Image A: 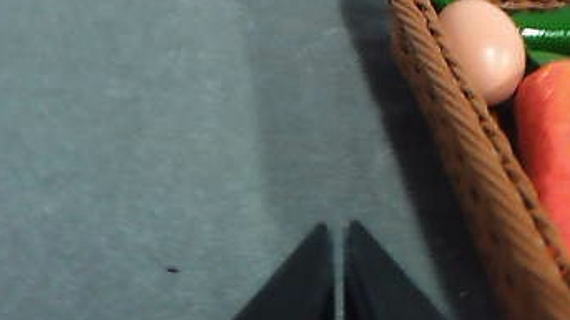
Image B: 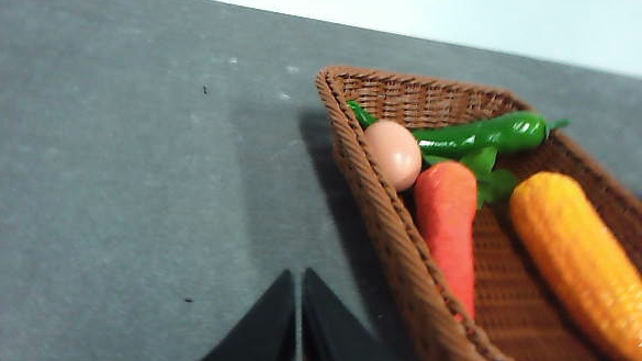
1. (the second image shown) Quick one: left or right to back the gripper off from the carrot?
Left
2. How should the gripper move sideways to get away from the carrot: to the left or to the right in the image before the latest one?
Left
